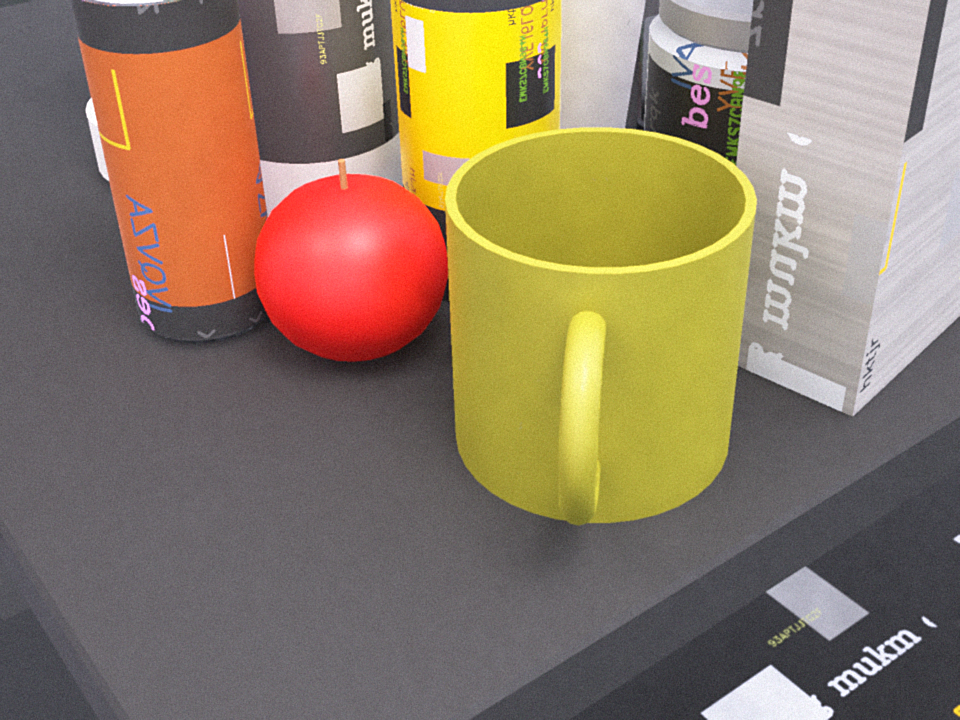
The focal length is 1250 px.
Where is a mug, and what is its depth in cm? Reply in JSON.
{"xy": [625, 310], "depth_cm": 33.5}
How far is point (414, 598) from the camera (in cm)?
35.6
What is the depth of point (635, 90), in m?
0.643
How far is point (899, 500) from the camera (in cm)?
42.2
